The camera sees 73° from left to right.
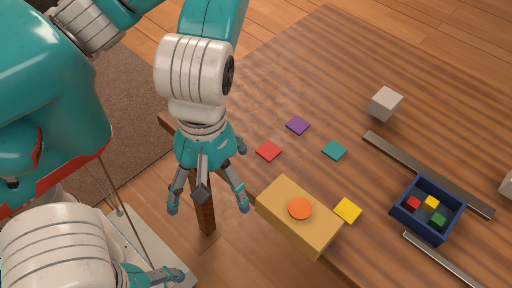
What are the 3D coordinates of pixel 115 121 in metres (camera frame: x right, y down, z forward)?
(-0.776, -0.124, 1.919)

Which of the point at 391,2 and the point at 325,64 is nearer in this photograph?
the point at 325,64

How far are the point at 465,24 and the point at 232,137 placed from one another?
286.6 centimetres

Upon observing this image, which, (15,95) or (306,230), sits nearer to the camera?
(15,95)

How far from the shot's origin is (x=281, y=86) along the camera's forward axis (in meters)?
1.03

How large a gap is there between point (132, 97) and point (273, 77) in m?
1.25

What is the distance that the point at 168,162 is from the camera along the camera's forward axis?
1.79m

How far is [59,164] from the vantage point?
690 millimetres

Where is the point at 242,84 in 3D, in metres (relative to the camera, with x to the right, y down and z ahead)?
(-0.040, -0.177, 1.032)

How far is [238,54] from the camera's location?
7.628 ft

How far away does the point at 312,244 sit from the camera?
684 mm

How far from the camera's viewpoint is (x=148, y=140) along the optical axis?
1849 mm

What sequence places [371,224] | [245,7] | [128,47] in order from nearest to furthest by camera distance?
[245,7] < [371,224] < [128,47]

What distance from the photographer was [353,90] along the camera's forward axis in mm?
1034

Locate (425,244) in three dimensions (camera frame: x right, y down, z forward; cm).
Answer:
(36.3, 21.5, 74.4)

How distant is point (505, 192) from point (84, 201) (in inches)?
63.46

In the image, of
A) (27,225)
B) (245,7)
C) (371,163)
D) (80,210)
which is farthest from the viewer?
(371,163)

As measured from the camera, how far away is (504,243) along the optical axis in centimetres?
76.4

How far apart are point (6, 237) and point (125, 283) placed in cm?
10.9

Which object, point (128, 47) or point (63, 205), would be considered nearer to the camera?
point (63, 205)

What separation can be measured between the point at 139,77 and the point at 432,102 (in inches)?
66.48

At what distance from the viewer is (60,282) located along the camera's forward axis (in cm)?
21.3

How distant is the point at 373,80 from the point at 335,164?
0.35m
